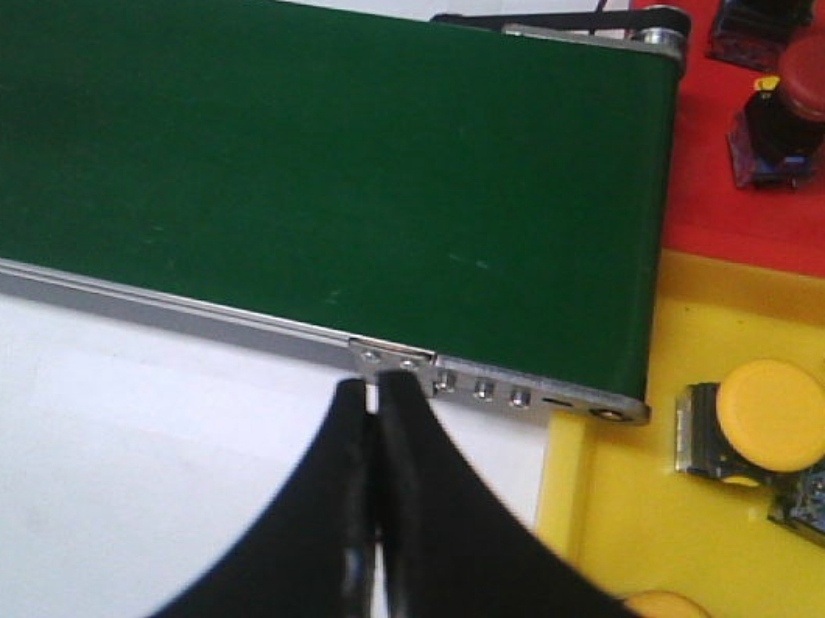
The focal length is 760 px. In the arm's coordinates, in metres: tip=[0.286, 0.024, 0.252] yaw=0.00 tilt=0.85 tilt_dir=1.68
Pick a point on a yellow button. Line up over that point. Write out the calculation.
Yellow button: pixel (774, 408)
Where the gripper would land: (448, 539)
Error right in the picture ~ 0.113 m
Error up in the picture ~ 0.037 m
Picture right, in the arm's axes = (cos(yaw), sin(yaw)) = (cos(0.00), sin(0.00)) = (1.000, 0.000)
Picture up, in the arm's axes = (-sin(yaw), cos(yaw)) = (0.000, 1.000)
Move = error right * picture right + error up * picture up = 0.113 * (1.000, 0.000) + 0.037 * (0.000, 1.000) = (0.113, 0.037) m
New position = tip + move = (0.286, 0.024) + (0.113, 0.037) = (0.399, 0.061) m
Distance to move = sqrt(0.113**2 + 0.037**2) = 0.119 m
Already lined up (within 0.02 m)? 0.119 >= 0.02, so no
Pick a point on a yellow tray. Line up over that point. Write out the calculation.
Yellow tray: pixel (643, 525)
Where the gripper would land: (448, 539)
Error right in the picture ~ 0.077 m
Error up in the picture ~ 0.009 m
Picture right, in the arm's axes = (cos(yaw), sin(yaw)) = (cos(0.00), sin(0.00)) = (1.000, 0.000)
Picture up, in the arm's axes = (-sin(yaw), cos(yaw)) = (0.000, 1.000)
Move = error right * picture right + error up * picture up = 0.077 * (1.000, 0.000) + 0.009 * (0.000, 1.000) = (0.077, 0.009) m
New position = tip + move = (0.286, 0.024) + (0.077, 0.009) = (0.363, 0.033) m
Distance to move = sqrt(0.077**2 + 0.009**2) = 0.078 m
Already lined up (within 0.02 m)? 0.078 >= 0.02, so no
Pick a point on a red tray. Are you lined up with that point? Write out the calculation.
Red tray: pixel (802, 229)
Where the gripper would land: (448, 539)
Error right in the picture ~ 0.173 m
Error up in the picture ~ 0.137 m
Picture right, in the arm's axes = (cos(yaw), sin(yaw)) = (cos(0.00), sin(0.00)) = (1.000, 0.000)
Picture up, in the arm's axes = (-sin(yaw), cos(yaw)) = (0.000, 1.000)
Move = error right * picture right + error up * picture up = 0.173 * (1.000, 0.000) + 0.137 * (0.000, 1.000) = (0.173, 0.137) m
New position = tip + move = (0.286, 0.024) + (0.173, 0.137) = (0.459, 0.161) m
Distance to move = sqrt(0.173**2 + 0.137**2) = 0.221 m
Lined up (within 0.02 m)? 0.221 >= 0.02, so no
